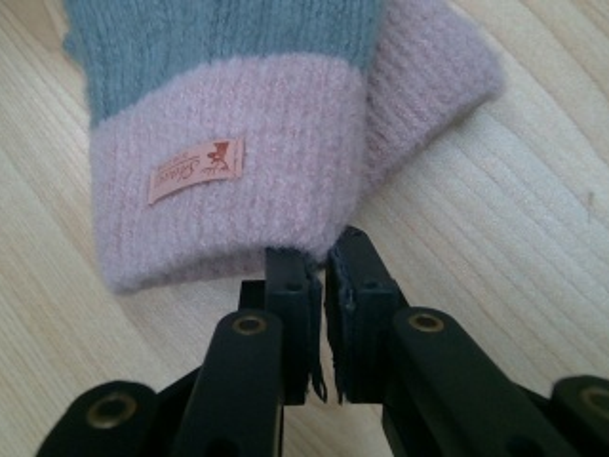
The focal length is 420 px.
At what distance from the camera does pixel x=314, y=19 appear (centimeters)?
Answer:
11
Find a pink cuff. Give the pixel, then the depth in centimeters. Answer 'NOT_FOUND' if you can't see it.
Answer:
x=229, y=179, 9 cm
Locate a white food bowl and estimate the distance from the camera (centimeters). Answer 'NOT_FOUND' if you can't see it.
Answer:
NOT_FOUND
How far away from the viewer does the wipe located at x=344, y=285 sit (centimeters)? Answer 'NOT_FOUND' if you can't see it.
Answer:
NOT_FOUND
